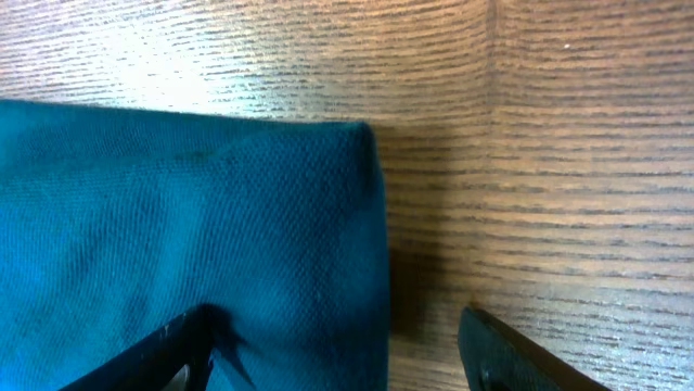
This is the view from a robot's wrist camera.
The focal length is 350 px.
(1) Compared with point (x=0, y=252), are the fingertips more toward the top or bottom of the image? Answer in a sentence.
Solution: The fingertips are closer to the bottom edge than point (x=0, y=252).
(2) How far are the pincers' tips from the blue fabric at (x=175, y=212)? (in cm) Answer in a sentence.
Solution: The distance separating the blue fabric at (x=175, y=212) from the fingertips is 5.2 cm.
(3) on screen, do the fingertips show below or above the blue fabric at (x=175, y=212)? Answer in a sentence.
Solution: The fingertips appear below the blue fabric at (x=175, y=212) in the picture.
